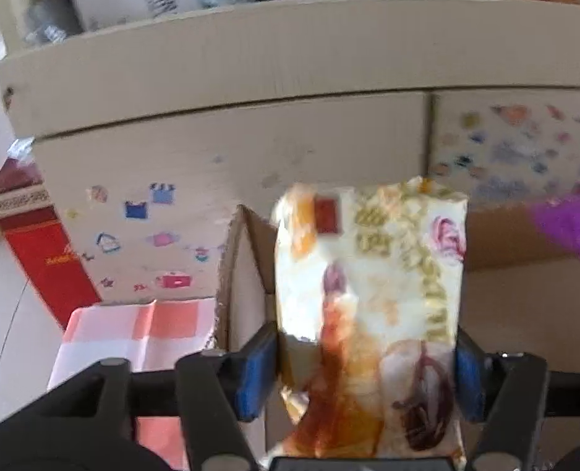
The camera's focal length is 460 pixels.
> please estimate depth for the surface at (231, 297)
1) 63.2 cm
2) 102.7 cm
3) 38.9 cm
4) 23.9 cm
4
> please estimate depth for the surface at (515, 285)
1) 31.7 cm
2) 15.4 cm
1
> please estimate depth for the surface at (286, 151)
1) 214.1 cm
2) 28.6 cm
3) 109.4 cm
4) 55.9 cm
2
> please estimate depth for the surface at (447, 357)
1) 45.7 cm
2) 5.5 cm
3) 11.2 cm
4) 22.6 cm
3
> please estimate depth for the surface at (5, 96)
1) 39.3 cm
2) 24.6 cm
2
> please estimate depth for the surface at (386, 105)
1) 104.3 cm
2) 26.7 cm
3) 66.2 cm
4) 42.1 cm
2
